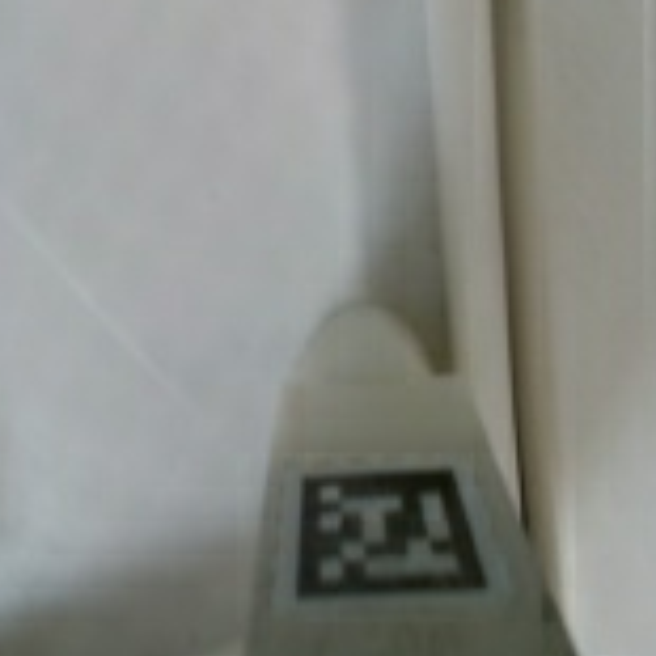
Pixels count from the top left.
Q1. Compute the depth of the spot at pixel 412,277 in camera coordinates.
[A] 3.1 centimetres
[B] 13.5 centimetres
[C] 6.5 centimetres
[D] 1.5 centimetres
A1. [B] 13.5 centimetres

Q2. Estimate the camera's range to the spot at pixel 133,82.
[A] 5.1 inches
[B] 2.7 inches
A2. [A] 5.1 inches

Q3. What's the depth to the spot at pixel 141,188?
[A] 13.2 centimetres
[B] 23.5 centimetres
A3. [A] 13.2 centimetres

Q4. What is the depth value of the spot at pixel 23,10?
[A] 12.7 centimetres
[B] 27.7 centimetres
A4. [A] 12.7 centimetres

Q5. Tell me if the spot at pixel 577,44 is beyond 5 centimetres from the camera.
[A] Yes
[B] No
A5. [A] Yes

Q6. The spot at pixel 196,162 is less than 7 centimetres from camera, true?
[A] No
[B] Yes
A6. [A] No

